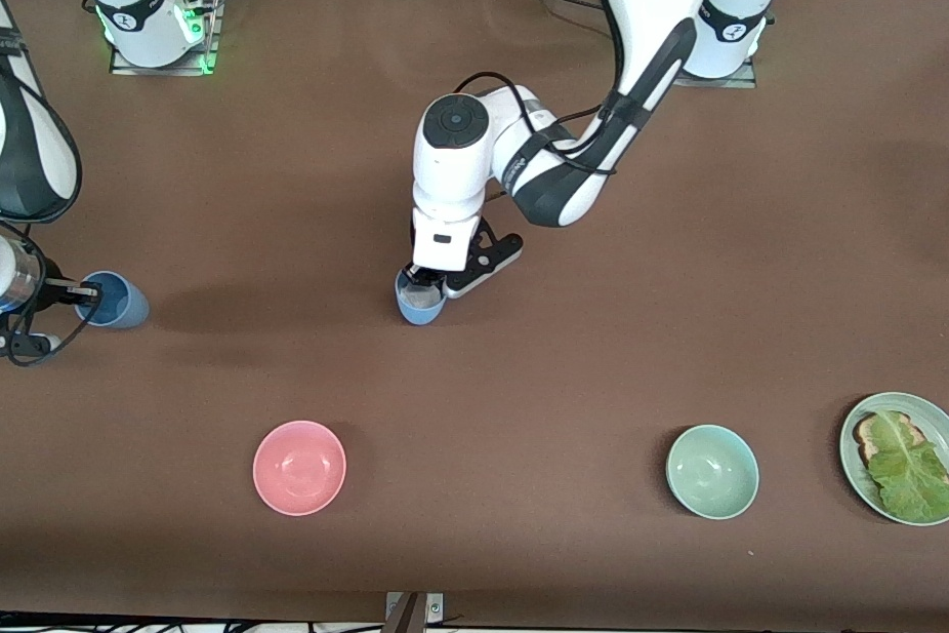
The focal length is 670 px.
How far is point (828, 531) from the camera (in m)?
0.994
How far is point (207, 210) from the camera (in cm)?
116.2
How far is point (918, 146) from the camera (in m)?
1.202
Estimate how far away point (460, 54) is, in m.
1.249
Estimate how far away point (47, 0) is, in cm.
129.8
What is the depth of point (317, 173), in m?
1.185
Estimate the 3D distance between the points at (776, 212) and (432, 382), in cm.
66.4
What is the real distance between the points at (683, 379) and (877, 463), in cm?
30.6
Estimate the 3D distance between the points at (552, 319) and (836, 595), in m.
0.569
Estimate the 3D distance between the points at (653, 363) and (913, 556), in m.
0.456
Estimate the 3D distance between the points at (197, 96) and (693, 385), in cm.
100.3
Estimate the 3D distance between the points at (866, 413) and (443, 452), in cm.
65.8
